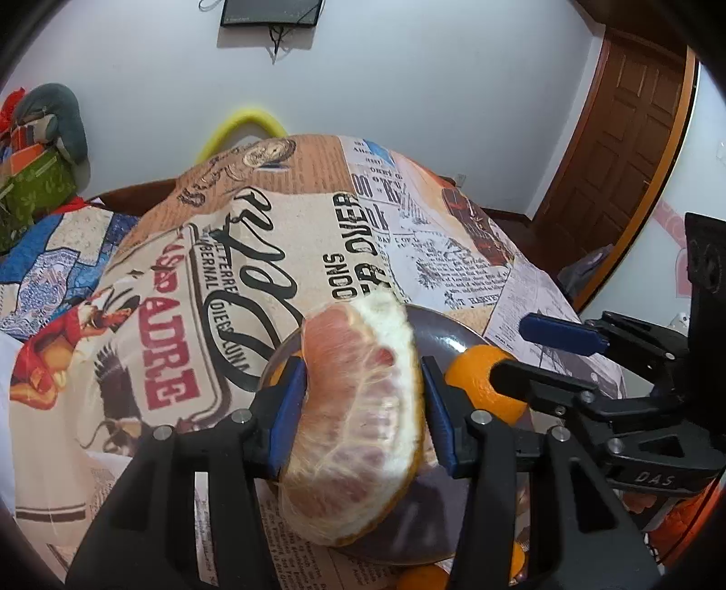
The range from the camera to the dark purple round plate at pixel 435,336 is 21.8 cm.
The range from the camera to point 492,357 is 16.7 cm.
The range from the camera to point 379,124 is 121.4 cm.
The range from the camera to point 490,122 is 133.7 cm.
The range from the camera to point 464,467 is 6.0 cm.
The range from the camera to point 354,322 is 11.7 cm.
